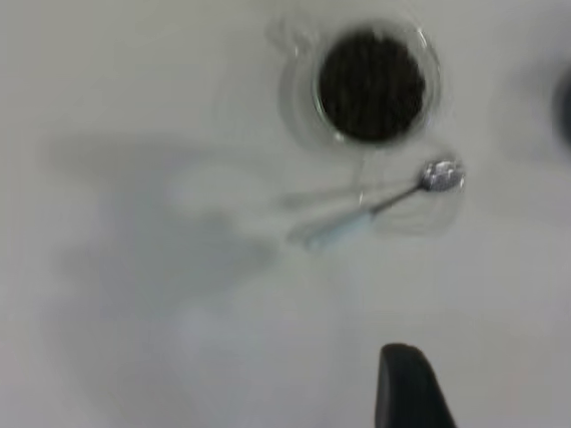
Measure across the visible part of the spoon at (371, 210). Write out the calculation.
True size: about 14.5 cm
Edges: (305, 244), (462, 166)
Size in the image = sqrt((462 - 305)^2 + (244 - 166)^2) = 175 px
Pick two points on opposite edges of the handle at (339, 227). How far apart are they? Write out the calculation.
True size: about 6.4 cm
Edges: (298, 241), (372, 217)
Size in the image = sqrt((372 - 298)^2 + (241 - 217)^2) = 78 px
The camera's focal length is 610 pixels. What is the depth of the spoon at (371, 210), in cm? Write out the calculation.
Distance from the camera = focal length * true size / size in the image = 610 * 14.5 / 175 = 50.5 cm
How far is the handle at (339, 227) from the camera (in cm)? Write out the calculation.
Distance from the camera = focal length * true size / size in the image = 610 * 6.4 / 78 = 50.1 cm
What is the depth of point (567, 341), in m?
0.530
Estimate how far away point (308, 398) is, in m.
0.508
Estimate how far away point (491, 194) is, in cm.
51.2
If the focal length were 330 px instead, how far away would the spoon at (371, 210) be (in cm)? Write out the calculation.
Distance from the camera = focal length * true size / size in the image = 330 * 14.5 / 175 = 27.3 cm
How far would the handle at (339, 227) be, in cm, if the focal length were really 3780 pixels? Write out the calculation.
Distance from the camera = focal length * true size / size in the image = 3780 * 6.4 / 78 = 310.2 cm
